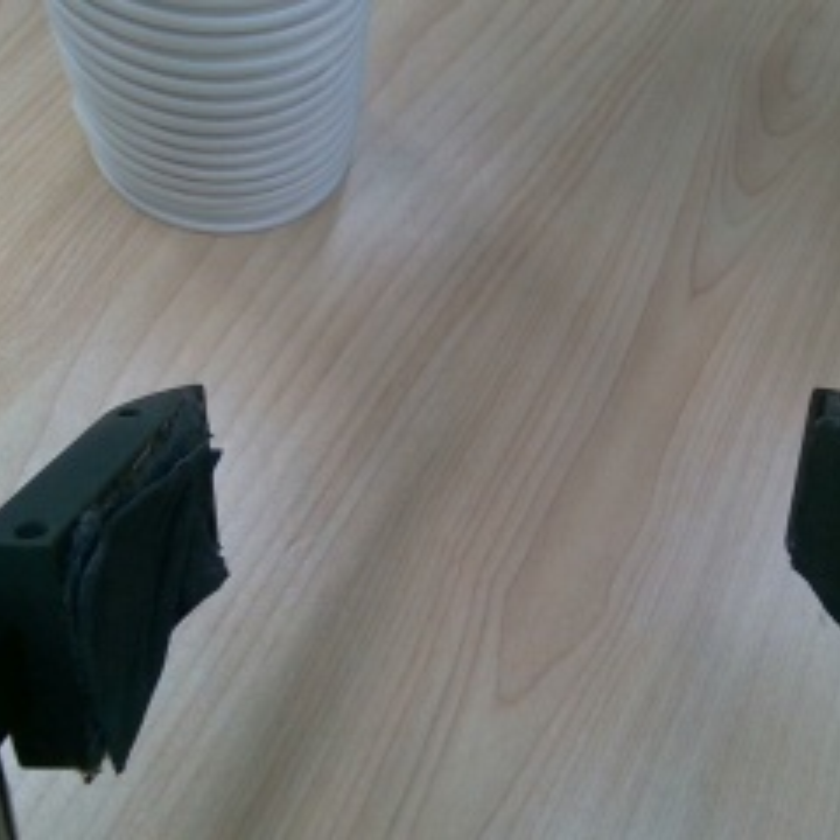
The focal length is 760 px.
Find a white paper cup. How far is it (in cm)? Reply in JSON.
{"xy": [218, 82], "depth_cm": 15.5}
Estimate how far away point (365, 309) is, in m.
0.198
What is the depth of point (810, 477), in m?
0.092
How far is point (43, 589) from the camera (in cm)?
6.5
